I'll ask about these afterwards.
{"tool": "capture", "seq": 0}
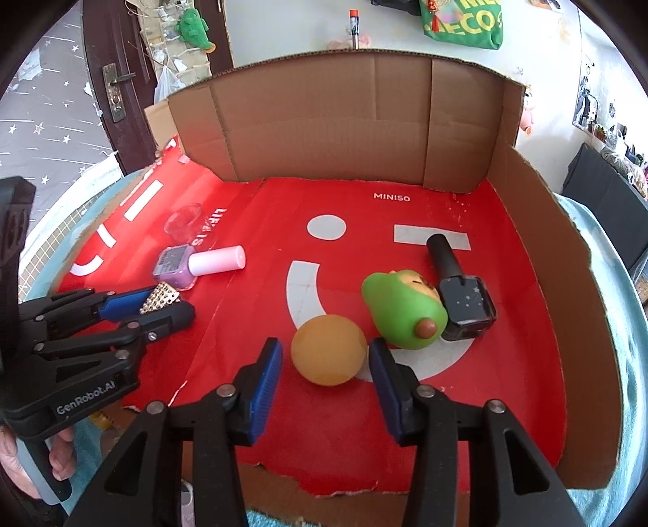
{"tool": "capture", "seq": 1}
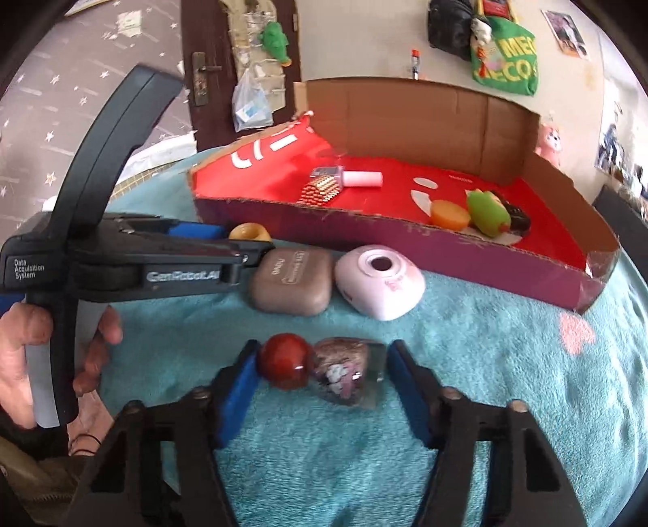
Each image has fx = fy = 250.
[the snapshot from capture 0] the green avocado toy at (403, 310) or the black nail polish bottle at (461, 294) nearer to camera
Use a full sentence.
Between the green avocado toy at (403, 310) and the black nail polish bottle at (461, 294), the one more in the foreground is the green avocado toy.

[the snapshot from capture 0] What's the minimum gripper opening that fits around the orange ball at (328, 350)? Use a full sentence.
To fit around the orange ball at (328, 350), the fingers should spread 1.4in.

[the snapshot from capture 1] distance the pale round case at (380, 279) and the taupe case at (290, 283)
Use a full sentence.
The distance of the pale round case at (380, 279) from the taupe case at (290, 283) is about 2.0in.

